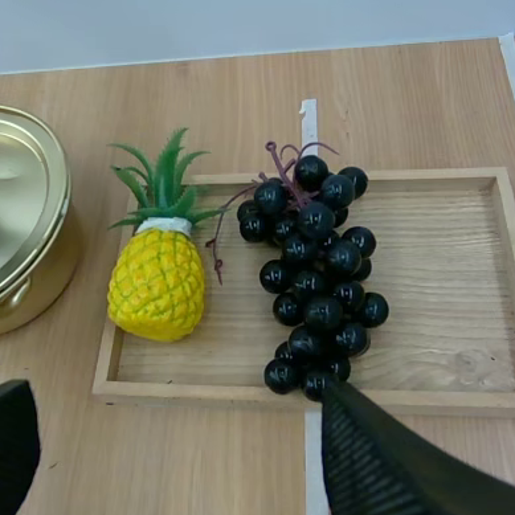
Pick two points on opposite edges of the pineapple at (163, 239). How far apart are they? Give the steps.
Physical size: about 12.3 cm
Endpoints: (160, 341), (167, 143)
Size in pixels = sqrt((167 - 160)^2 + (341 - 143)^2) = 198 px
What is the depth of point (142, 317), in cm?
28.7
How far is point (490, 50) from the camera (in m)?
0.419
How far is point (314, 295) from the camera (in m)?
0.286
